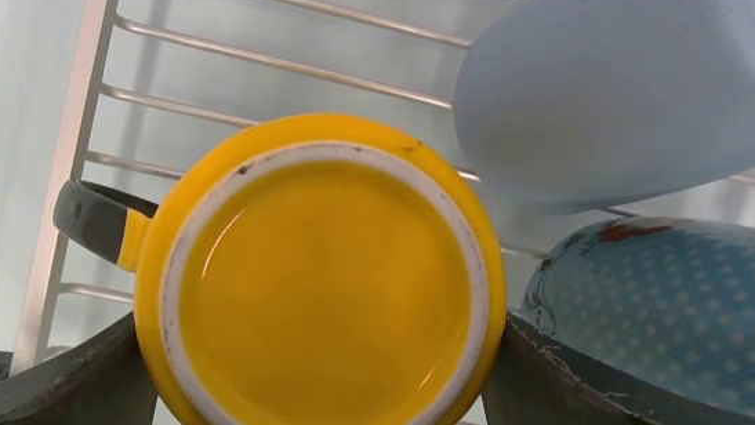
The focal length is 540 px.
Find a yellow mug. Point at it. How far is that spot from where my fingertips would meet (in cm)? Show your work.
Where the fingertips would meet: at (322, 316), depth ≈ 14.9 cm
Yellow mug: at (319, 286), depth ≈ 11.9 cm
Forward = object depth − fingertip depth = 11.9 − 14.9 = -3.0 cm
Right of the fingertips ≈ 0.0 cm
Down from the fingertips ≈ -1.0 cm
Distance = √(forward² + right² + down²) = √((-3.0)² + 0.0² + (-1.0)²) = 3.2 cm
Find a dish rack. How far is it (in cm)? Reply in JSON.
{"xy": [228, 24], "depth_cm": 23.3}
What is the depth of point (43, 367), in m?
0.101
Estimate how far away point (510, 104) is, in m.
0.160
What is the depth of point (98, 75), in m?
0.172
